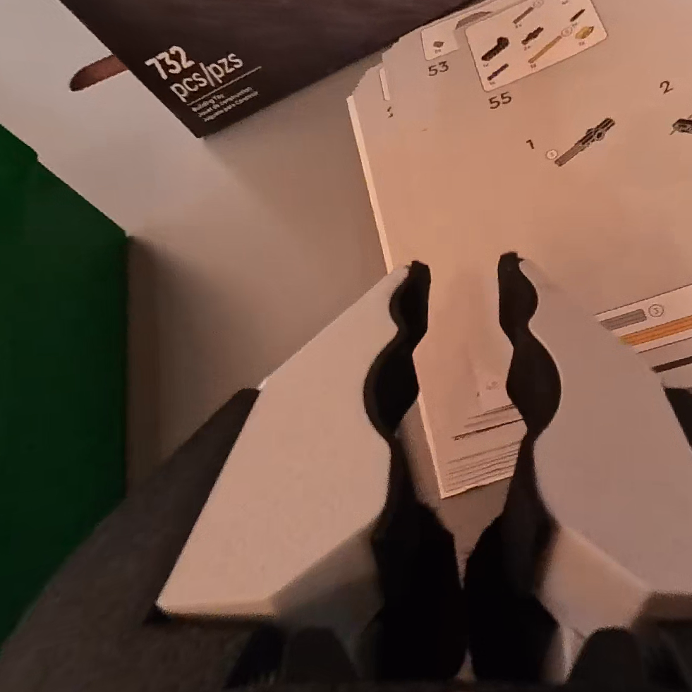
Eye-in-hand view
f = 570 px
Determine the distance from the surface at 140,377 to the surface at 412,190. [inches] around 5.5 in
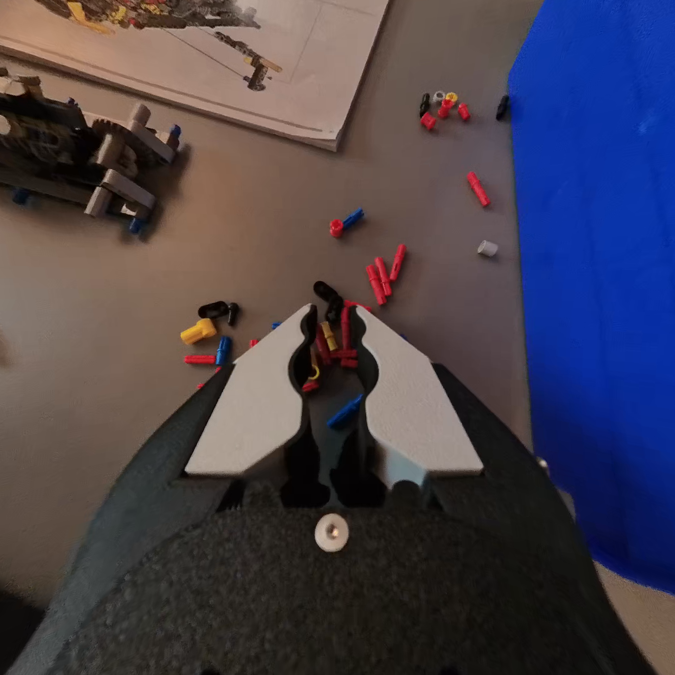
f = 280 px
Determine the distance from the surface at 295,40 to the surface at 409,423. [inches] around 10.4 in
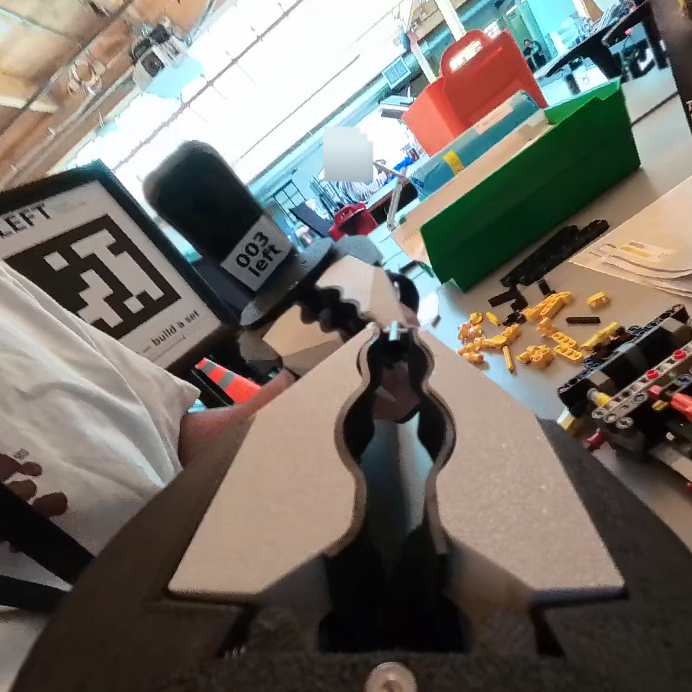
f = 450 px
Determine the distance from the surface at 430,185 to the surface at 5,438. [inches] around 45.8 in
